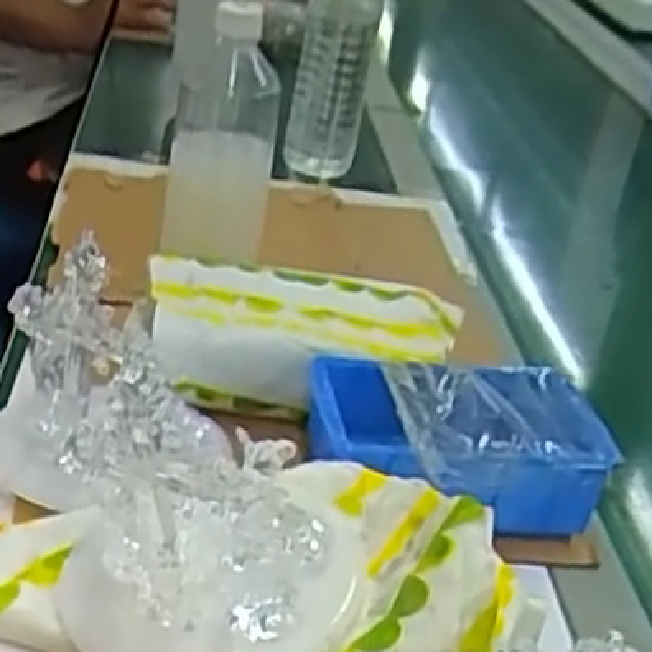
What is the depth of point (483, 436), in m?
0.561
